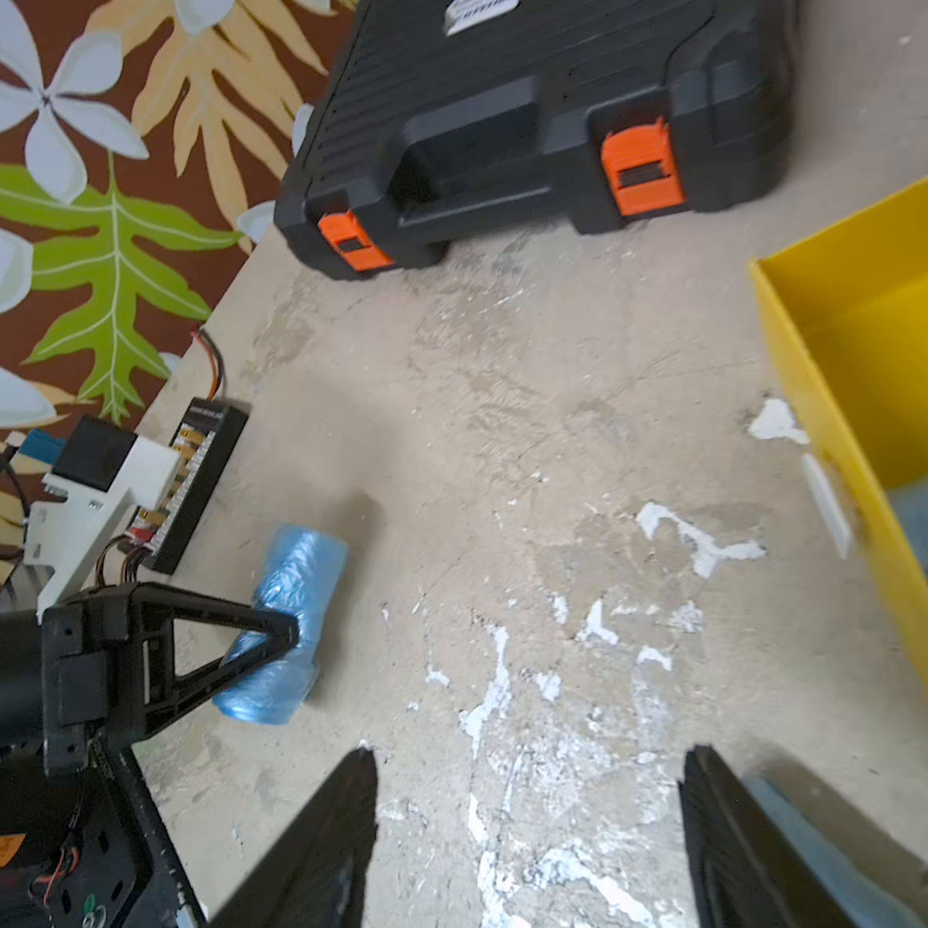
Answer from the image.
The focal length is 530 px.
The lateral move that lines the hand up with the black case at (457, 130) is five centimetres to the left.
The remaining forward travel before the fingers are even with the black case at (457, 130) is thirty-four centimetres.
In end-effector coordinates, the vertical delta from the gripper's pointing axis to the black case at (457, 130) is twelve centimetres up.
